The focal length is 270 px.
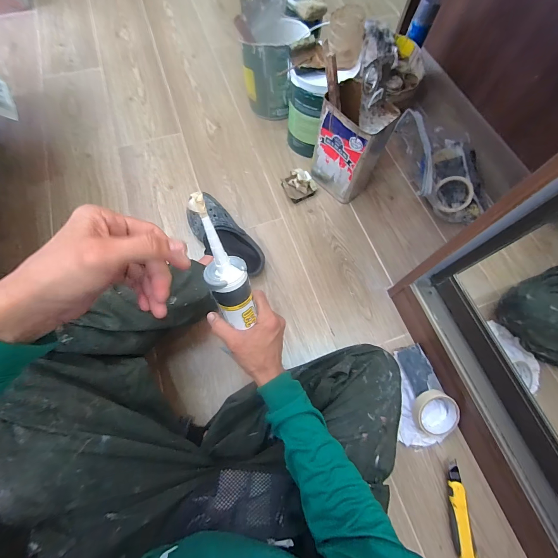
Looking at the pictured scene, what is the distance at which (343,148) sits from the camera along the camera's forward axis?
63.7 centimetres

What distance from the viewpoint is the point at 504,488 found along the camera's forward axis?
52.4 centimetres

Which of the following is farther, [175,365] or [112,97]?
[112,97]

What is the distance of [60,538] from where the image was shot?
0.338 metres

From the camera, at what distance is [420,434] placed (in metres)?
0.575

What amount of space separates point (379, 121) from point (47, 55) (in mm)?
1212

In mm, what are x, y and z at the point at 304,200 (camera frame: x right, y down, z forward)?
(73, -227, 779)

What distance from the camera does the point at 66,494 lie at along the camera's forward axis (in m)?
0.351

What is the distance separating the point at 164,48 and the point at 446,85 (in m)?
1.024

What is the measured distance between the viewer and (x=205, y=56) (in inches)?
40.33

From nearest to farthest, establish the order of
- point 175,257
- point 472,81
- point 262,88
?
point 175,257 → point 262,88 → point 472,81

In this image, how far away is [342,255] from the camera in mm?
729

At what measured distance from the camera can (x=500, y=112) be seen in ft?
2.847

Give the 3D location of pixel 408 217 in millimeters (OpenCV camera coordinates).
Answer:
(370, -175, 774)

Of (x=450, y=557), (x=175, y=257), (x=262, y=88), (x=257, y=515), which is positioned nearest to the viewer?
(x=175, y=257)

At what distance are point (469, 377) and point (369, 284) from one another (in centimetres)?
28.4

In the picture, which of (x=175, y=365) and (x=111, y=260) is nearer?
(x=111, y=260)

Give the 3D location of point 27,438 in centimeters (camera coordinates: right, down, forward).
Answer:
(-32.4, 20.6, 34.8)

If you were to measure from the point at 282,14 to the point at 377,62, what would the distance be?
395mm

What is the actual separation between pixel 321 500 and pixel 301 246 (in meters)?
0.542

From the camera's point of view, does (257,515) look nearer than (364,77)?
Yes

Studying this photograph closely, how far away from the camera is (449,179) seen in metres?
0.739

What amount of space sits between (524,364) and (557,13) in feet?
2.853
